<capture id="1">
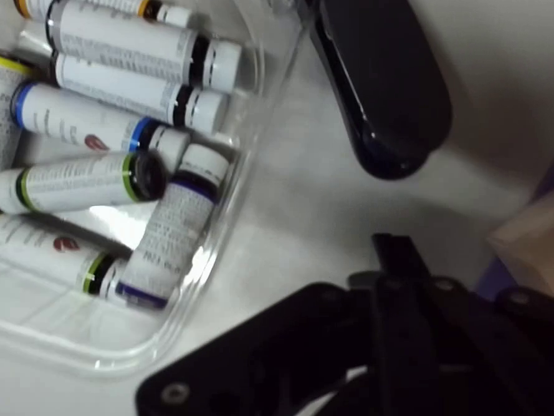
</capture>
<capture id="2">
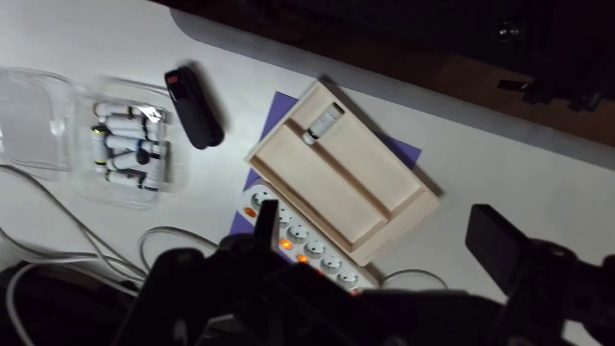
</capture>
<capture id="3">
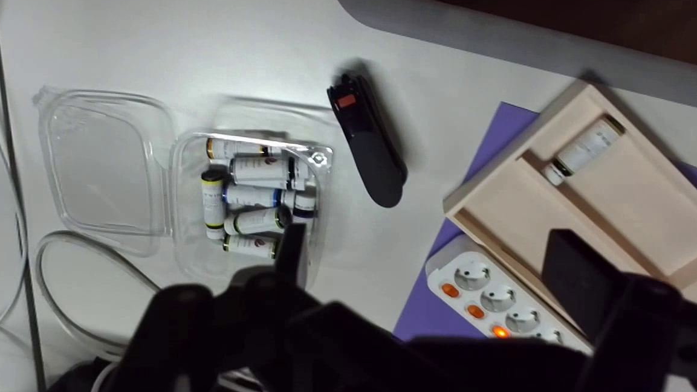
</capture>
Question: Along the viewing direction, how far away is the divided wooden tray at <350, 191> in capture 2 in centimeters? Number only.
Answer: 62.0

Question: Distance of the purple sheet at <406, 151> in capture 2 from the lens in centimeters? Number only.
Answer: 59.4

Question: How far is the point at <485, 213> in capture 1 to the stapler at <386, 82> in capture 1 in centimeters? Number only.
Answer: 10.2

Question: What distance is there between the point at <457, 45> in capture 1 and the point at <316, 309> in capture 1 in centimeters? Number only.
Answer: 18.1

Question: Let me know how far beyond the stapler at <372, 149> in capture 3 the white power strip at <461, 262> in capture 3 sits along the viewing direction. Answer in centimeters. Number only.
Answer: 7.4

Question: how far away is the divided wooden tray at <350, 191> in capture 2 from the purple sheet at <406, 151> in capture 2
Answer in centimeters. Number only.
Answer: 11.7

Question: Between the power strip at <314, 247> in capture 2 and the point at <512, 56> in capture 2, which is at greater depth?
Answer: power strip at <314, 247> in capture 2

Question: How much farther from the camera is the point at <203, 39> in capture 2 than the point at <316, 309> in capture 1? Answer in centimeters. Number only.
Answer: 43.3

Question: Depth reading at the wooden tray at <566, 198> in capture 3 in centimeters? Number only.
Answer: 45.3

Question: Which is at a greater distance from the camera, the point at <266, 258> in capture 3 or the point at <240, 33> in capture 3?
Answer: point at <266, 258> in capture 3

